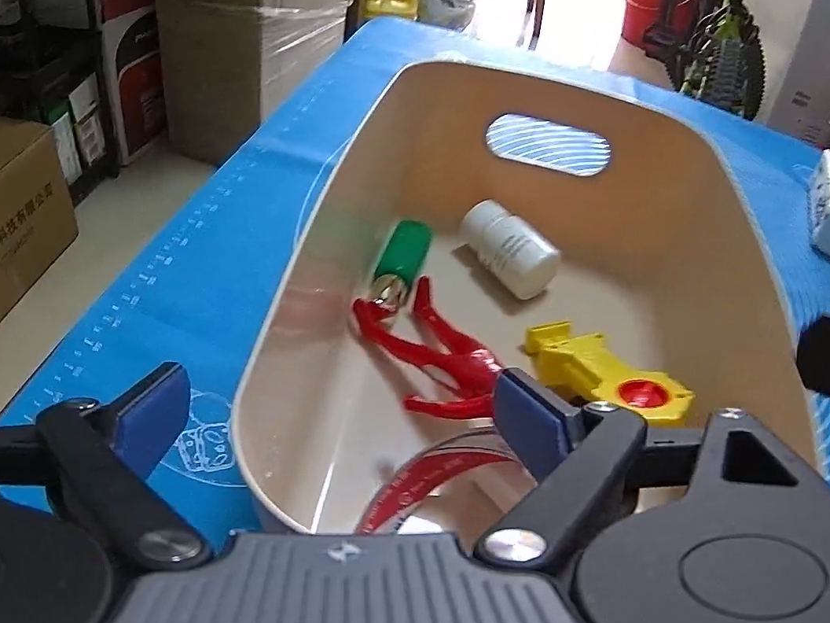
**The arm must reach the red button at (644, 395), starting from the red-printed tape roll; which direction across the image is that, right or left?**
right

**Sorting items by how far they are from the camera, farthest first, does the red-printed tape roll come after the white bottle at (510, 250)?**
yes

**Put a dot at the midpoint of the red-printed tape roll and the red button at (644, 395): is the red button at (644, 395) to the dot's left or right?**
right

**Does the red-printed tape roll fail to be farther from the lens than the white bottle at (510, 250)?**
yes

